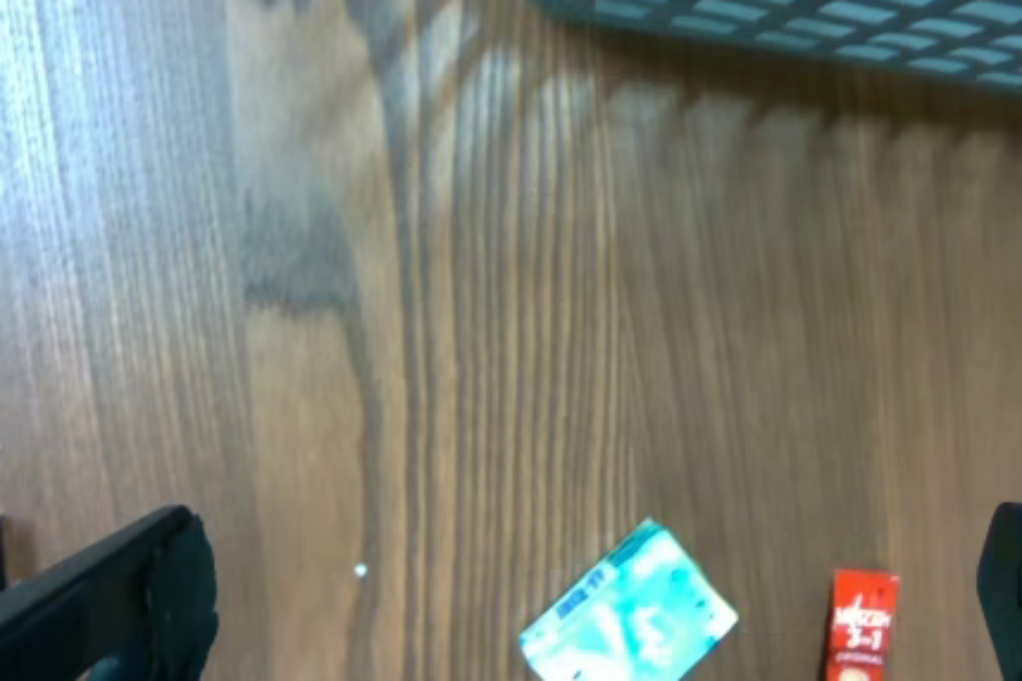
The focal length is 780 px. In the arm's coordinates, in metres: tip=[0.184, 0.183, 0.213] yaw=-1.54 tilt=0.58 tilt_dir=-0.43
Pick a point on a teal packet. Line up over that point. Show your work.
Teal packet: pixel (639, 620)
Where the gripper would land: (435, 387)
Gap right in the image ≈ 0.080 m
Gap up in the image ≈ -0.092 m
Image right, in the arm's axes = (cos(yaw), sin(yaw)) = (cos(-1.54), sin(-1.54)) = (0.031, -1.000)
Image up, in the arm's axes = (-sin(yaw), cos(yaw)) = (1.000, 0.031)
Move = gap right × image right + gap up × image up = 0.080 × (0.031, -1.000) + (-0.092) × (1.000, 0.031) = (-0.090, -0.083) m
New position = tip + move = (0.184, 0.183) + (-0.090, -0.083) = (0.094, 0.100) m
Length of the move = √((-0.090)² + (-0.083)²) = 0.122 m
Lined up before the move (within 0.02 m)? 0.122 ≥ 0.02, so no
